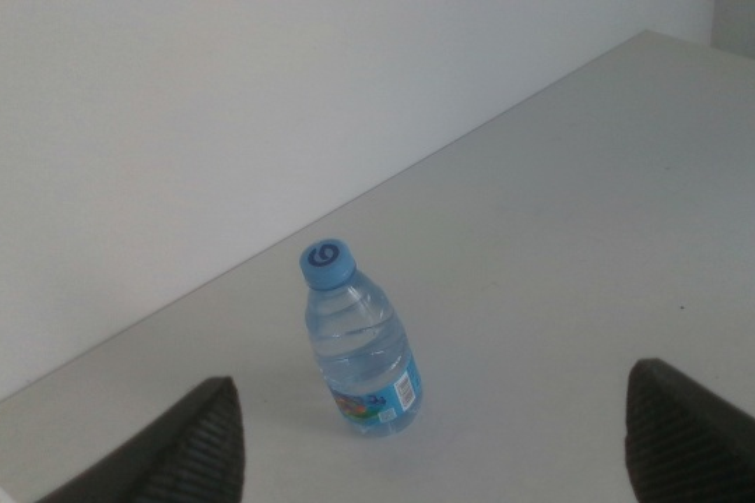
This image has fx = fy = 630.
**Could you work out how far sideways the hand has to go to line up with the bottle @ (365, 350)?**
4.0 cm to the left

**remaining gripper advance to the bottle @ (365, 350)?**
26.5 cm

